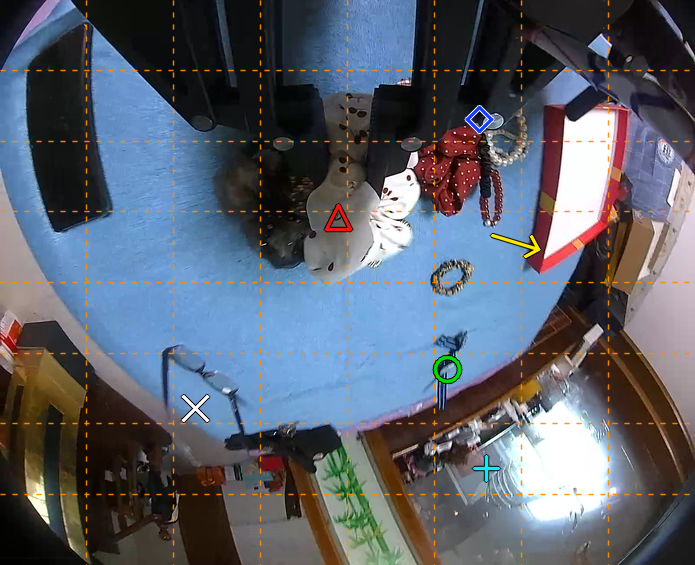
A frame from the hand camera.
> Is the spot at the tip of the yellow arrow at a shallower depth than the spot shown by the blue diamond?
No
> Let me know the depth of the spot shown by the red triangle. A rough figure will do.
Estimated at 10 centimetres.
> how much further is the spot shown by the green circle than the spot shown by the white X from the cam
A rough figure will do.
Just about 17 centimetres.
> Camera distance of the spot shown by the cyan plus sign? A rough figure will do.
That's 68 centimetres.
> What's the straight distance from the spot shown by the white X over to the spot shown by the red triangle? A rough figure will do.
Best guess: 43 centimetres.
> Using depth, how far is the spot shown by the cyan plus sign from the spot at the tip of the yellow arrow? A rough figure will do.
I get 88 centimetres.
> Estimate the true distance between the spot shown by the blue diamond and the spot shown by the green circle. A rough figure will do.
I get 54 centimetres.
